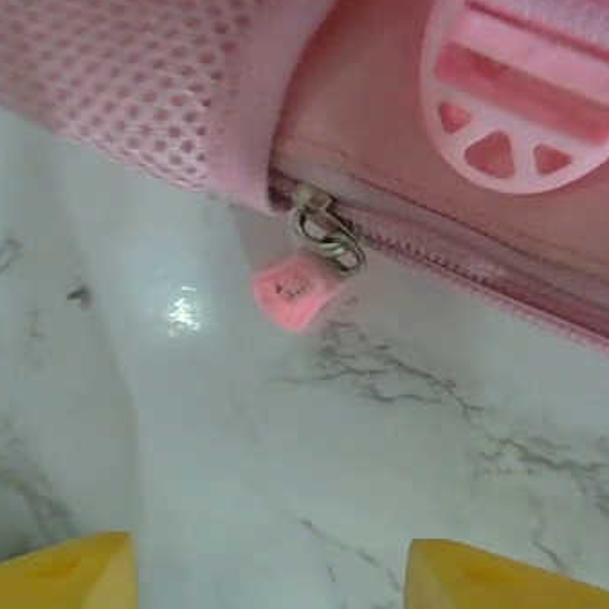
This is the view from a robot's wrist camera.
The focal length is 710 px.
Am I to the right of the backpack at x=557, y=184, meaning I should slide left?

no

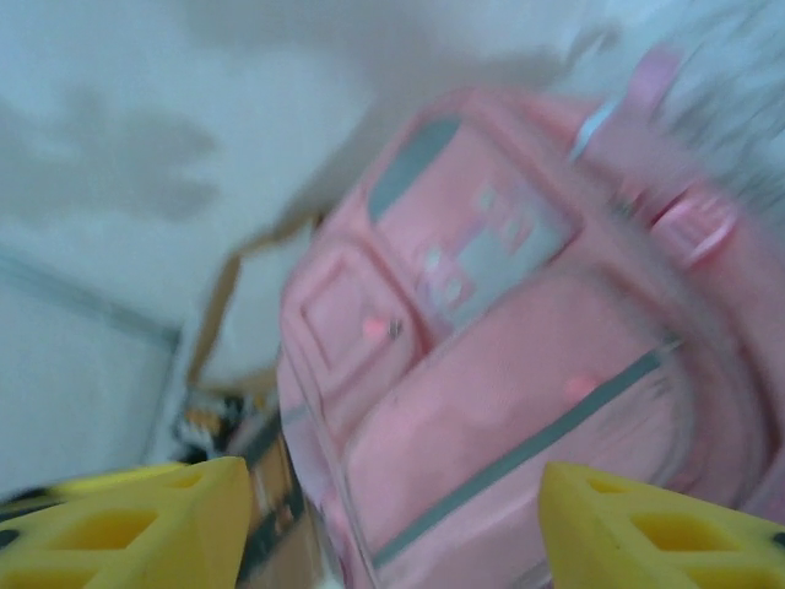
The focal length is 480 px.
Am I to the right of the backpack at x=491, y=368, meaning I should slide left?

no

